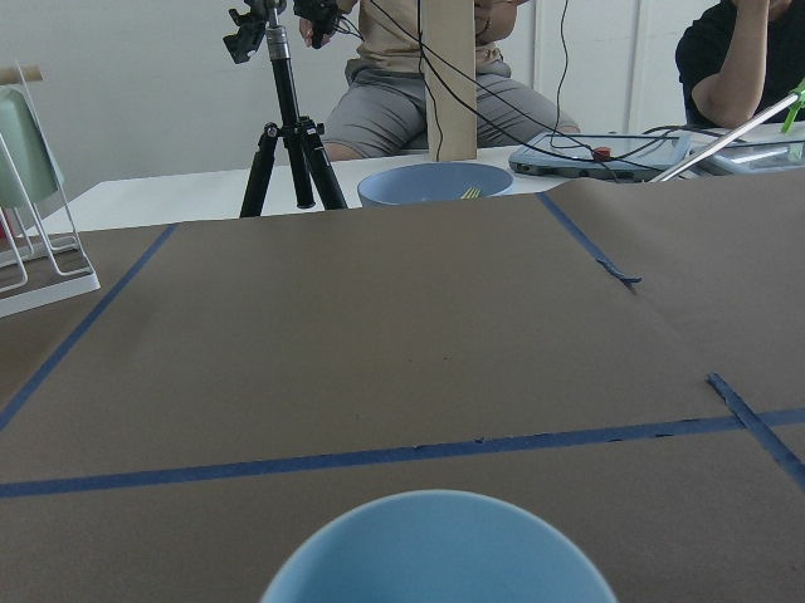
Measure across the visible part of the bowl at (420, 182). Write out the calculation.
Real size ≈ 19.8 cm
Opposite edges: (357, 190), (511, 174)
Size in pixels = √((511 − 357)² + (190 − 174)²) = 155 px
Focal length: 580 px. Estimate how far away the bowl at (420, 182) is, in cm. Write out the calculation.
Distance = focal length × real size / size in pixels = 580 × 19.8 / 155 = 74.1 cm
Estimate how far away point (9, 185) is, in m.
0.470
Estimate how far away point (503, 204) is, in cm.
61.8
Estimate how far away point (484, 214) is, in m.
0.594
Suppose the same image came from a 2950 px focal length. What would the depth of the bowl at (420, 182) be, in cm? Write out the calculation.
Distance = focal length × real size / size in pixels = 2950 × 19.8 / 155 = 376.8 cm
